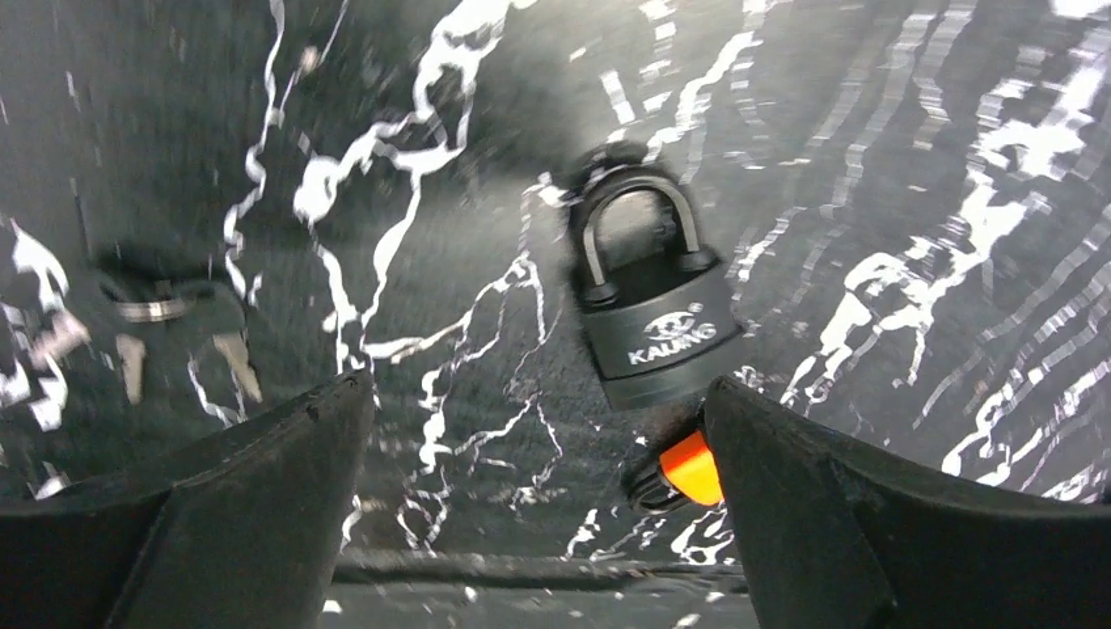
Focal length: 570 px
### Camera-frame coordinates of the padlock (x right, y down, z forward), in metres?
(0.040, 0.003, 0.198)

### What are the camera-frame x, y, z coordinates of the key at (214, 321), in metres? The axes are x right, y down, z forward.
(-0.111, 0.001, 0.188)

